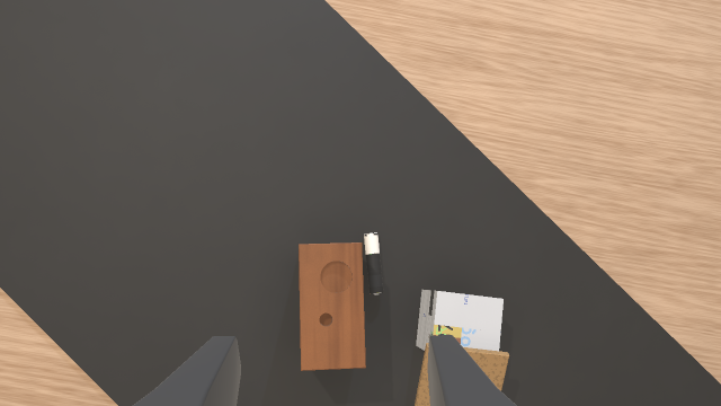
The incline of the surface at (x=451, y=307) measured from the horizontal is 0 degrees.
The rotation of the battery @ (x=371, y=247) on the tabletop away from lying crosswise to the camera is 85 degrees.
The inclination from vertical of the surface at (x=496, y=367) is 68 degrees.
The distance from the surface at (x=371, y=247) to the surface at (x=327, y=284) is 0.07 m.
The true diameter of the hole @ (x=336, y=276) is 0.02 m.
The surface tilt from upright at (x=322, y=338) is 90 degrees.
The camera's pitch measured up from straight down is 9 degrees.
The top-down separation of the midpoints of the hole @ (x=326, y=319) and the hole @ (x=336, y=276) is 0.03 m.
